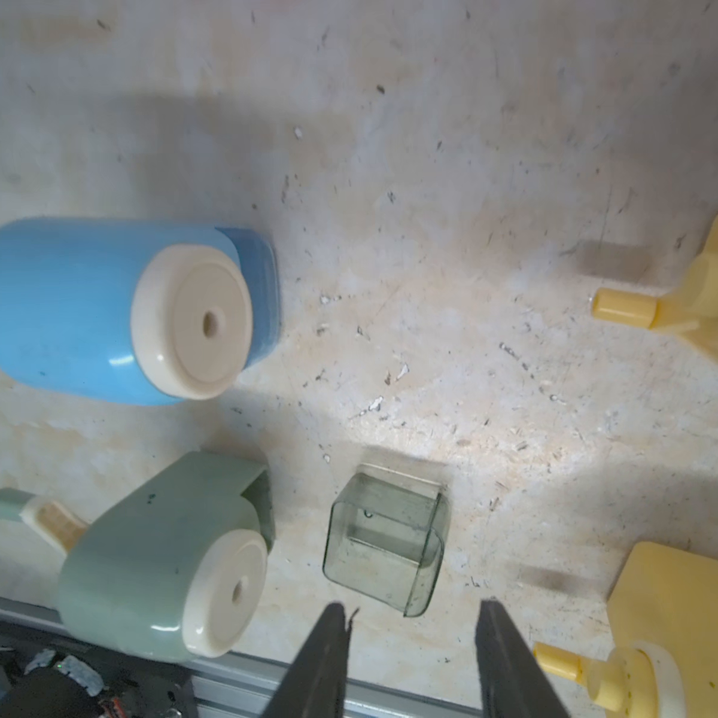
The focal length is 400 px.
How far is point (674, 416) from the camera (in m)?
0.176
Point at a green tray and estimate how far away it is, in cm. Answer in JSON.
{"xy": [385, 539], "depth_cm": 22.0}
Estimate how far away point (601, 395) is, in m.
0.179
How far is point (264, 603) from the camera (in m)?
0.266
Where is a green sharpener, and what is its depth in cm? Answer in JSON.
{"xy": [161, 560], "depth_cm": 15.9}
